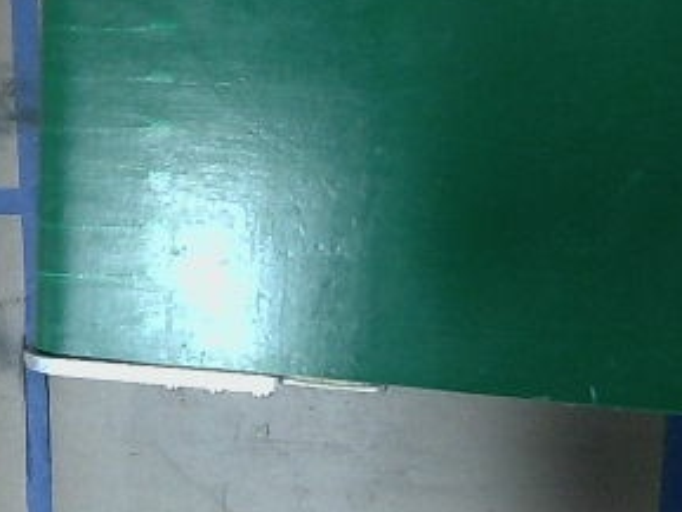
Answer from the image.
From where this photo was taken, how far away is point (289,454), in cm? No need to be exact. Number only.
41
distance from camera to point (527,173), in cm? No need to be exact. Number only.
32
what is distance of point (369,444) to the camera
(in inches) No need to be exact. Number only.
16
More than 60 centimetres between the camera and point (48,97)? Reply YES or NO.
NO
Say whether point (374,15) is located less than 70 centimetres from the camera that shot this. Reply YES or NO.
YES
